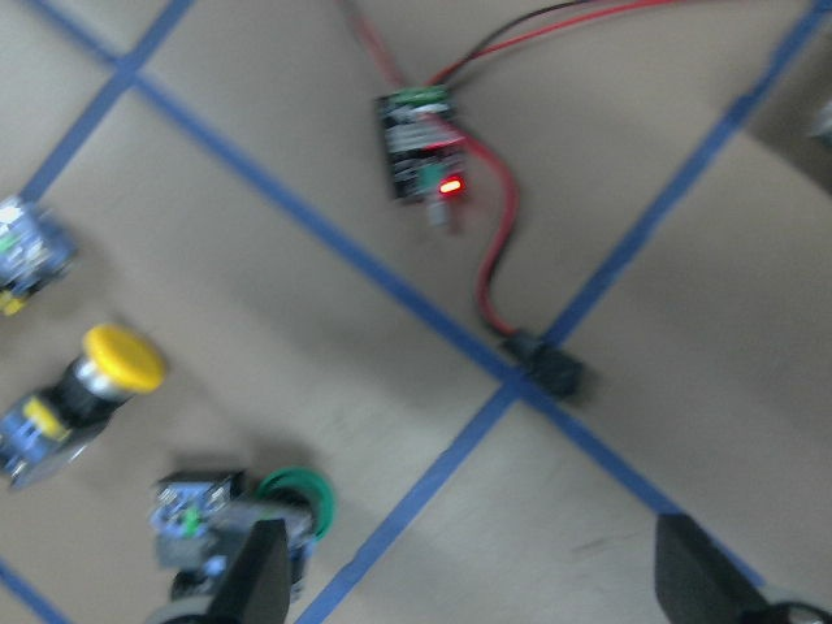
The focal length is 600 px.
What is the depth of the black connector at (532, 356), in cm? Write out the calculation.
True size ≈ 4.1 cm
Edges: (507, 339), (579, 388)
Apparent size = √((579 − 507)² + (388 − 339)²) = 87 px
Distance = focal length × true size / apparent size = 600 × 4.1 / 87 = 28.3 cm
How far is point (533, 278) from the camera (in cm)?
28.6
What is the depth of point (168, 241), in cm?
29.4
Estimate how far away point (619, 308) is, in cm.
28.4
